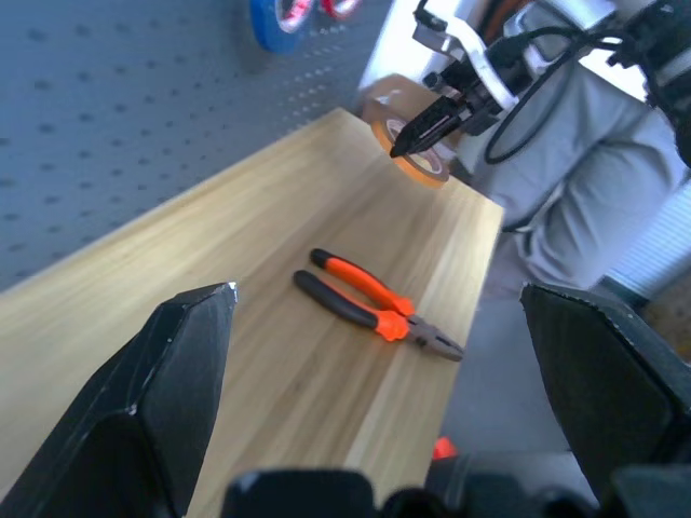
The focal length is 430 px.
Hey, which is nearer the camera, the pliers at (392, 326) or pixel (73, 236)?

Pixel (73, 236)

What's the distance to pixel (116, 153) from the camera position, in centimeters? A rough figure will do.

28 centimeters

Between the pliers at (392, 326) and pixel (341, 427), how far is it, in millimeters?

95 millimeters

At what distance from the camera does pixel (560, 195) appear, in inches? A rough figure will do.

35 inches

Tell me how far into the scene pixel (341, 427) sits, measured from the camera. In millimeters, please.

278 millimeters

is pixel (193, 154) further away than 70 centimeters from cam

No

